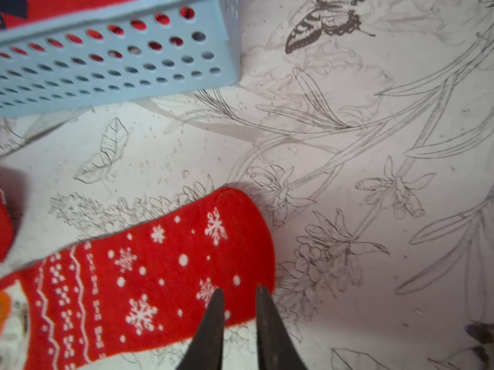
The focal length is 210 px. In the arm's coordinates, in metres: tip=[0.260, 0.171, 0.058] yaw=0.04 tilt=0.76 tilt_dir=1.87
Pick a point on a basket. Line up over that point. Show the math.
Basket: at (109, 73)
Spot straight below the gripper: (255, 284)
Gap right in the picture ≈ -0.104 m
Gap up in the picture ≈ 0.138 m
Picture right, in the arm's axes = (cos(yaw), sin(yaw)) = (cos(0.04), sin(0.04)) = (0.999, 0.040)
Picture up, in the arm's axes = (-sin(yaw), cos(yaw)) = (-0.040, 0.999)
Move = gap right × picture right + gap up × picture up = -0.104 × (0.999, 0.040) + 0.138 × (-0.040, 0.999) = (-0.109, 0.134) m
Goal = tip + move = (0.260, 0.171) + (-0.109, 0.134) = (0.151, 0.305) m
Length of the move = √((-0.109)² + 0.134²) = 0.173 m
Lined up to begin with (within 0.02 m)? 0.173 ≥ 0.02, so no
